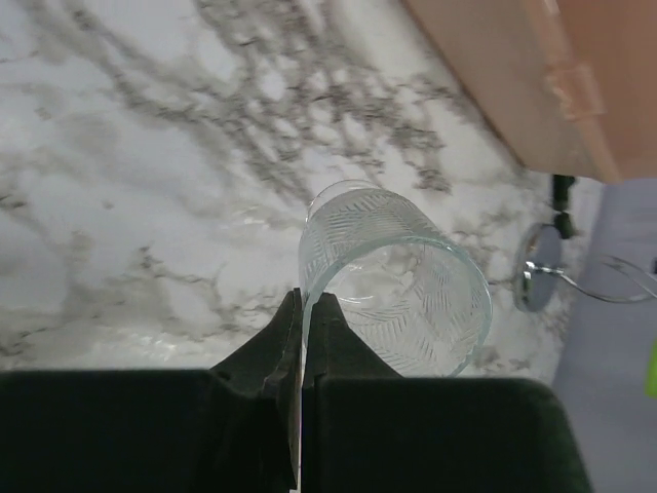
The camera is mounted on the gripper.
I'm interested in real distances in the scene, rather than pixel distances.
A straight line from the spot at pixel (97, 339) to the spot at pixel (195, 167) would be 5 inches long.
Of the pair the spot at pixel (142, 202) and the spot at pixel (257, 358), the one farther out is the spot at pixel (142, 202).
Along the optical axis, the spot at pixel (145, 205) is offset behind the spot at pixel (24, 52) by 2 inches.
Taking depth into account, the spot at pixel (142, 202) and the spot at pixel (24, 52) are 4 inches apart.
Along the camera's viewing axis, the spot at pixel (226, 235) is 11 inches out.
